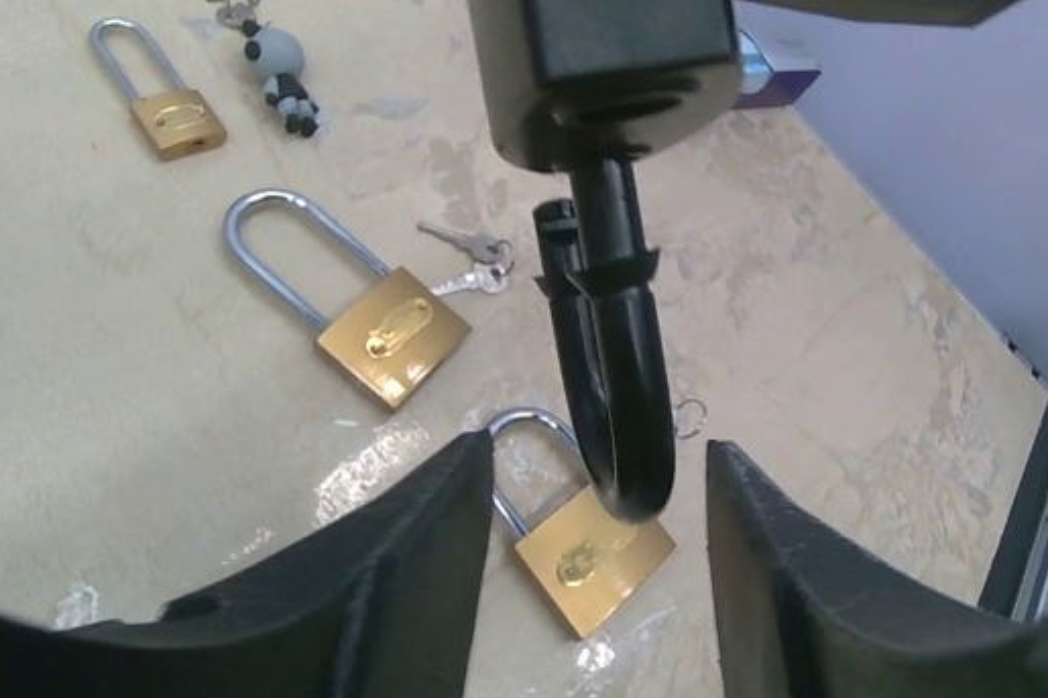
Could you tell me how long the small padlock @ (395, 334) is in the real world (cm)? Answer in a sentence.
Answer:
Based on the photo, the length of the small padlock @ (395, 334) is estimated at 11.3 cm.
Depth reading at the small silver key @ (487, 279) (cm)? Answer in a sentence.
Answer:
Judging by eye, the small silver key @ (487, 279) is 40.4 cm from the camera.
